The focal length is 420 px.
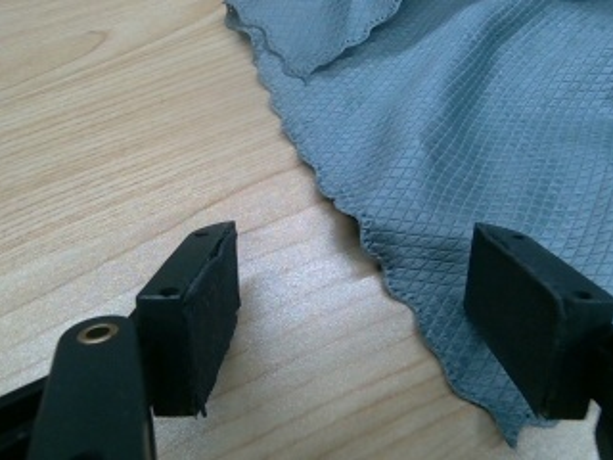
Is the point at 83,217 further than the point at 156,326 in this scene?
Yes

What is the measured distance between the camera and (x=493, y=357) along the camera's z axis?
0.085 metres

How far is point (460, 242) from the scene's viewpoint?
0.314 ft

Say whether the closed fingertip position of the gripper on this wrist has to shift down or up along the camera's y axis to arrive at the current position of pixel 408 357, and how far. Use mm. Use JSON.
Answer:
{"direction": "down", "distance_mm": 24}

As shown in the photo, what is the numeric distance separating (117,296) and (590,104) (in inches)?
6.21

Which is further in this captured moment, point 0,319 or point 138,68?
point 138,68

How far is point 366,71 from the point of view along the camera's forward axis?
0.146 m

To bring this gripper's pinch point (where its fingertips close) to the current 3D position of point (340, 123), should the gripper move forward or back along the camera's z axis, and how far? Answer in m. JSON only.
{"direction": "forward", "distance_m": 0.024}

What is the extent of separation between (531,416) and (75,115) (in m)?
0.158

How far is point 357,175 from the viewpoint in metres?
0.123

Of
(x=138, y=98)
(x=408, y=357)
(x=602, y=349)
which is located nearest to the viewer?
(x=602, y=349)

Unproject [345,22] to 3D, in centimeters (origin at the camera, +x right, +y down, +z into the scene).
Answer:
(1.4, -7.7, 15.2)

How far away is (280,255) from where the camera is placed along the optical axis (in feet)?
0.370

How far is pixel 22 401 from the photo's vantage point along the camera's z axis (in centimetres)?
6.2

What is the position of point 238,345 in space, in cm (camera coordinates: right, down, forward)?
(-1.6, 2.8, 10.0)

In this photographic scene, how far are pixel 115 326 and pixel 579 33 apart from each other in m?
0.181

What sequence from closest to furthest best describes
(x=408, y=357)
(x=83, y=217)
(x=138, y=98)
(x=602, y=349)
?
(x=602, y=349) < (x=408, y=357) < (x=83, y=217) < (x=138, y=98)

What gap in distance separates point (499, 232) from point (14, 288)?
119mm

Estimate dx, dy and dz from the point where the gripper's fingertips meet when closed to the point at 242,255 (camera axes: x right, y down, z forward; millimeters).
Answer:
(-29, 0, 0)

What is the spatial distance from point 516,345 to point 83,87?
15.6cm

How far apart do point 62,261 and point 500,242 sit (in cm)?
10.9

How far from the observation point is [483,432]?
0.295 feet

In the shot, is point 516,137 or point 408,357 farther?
point 516,137

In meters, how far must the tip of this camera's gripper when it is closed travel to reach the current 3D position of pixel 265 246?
0.023

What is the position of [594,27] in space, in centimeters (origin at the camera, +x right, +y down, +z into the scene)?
(10.9, -7.6, 15.4)

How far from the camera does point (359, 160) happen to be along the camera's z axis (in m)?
0.126

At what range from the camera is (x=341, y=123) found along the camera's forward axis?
0.136 metres
